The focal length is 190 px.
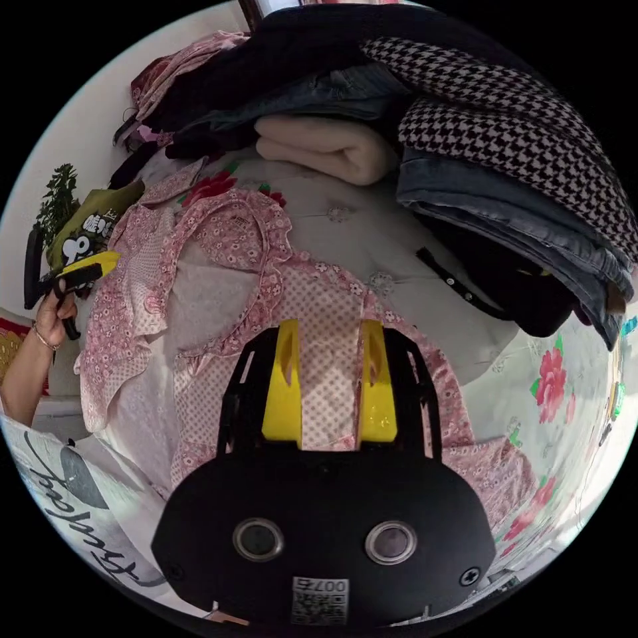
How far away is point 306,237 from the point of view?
22.0 cm

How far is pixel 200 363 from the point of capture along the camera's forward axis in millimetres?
195

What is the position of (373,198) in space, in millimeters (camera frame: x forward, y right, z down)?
(224, 76, -180)

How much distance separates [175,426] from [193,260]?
23.4 cm

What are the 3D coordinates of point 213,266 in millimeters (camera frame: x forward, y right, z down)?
(218, -143, -79)

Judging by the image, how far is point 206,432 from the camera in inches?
6.99

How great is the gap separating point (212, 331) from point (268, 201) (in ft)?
0.623

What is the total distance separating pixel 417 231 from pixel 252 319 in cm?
23.2

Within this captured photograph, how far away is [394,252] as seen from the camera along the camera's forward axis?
20.6 cm

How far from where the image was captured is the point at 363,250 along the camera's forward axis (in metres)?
0.209

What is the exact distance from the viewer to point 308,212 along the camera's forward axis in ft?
0.749

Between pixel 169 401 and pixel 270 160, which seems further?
pixel 270 160

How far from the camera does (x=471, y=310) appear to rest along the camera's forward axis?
0.183 metres

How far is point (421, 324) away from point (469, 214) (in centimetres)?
12.2

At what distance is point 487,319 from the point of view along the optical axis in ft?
0.587

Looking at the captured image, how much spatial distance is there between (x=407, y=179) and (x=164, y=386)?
37.4 centimetres

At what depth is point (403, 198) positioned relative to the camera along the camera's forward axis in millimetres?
141

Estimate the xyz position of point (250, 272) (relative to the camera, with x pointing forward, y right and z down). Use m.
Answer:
(0.210, -0.084, -0.063)

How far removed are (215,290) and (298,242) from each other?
120mm

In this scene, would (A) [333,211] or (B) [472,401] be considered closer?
(B) [472,401]
